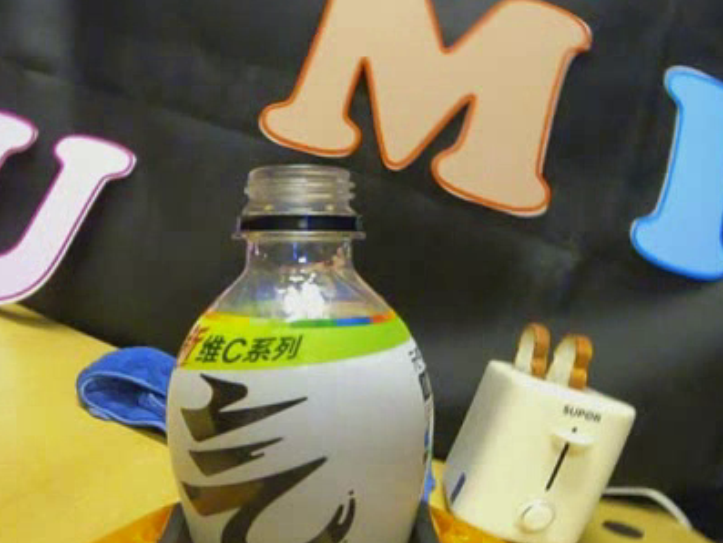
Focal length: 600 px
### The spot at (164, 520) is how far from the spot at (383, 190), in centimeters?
Close to 60.0cm.

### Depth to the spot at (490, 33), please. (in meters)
Approximately 0.691m.

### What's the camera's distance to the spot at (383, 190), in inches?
I'd say 27.2in.

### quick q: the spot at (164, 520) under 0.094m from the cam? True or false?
False

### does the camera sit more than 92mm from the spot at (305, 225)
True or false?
True

